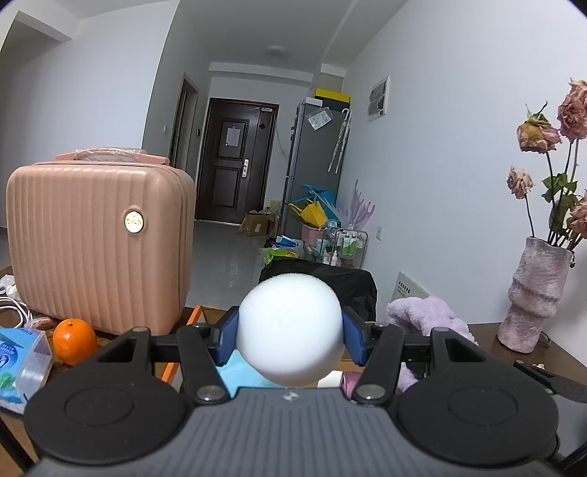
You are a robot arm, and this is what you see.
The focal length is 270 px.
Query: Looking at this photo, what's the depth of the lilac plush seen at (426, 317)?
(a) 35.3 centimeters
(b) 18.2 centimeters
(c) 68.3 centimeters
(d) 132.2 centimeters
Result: b
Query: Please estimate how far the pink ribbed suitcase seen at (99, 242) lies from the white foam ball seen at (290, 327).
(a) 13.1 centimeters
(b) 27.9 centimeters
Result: b
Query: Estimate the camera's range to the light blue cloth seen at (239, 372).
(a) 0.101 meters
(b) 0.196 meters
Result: b
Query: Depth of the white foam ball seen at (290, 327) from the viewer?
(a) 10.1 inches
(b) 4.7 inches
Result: b
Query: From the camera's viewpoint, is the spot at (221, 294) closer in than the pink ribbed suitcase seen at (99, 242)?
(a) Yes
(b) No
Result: b
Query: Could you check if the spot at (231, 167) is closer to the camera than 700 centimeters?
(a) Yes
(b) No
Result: a
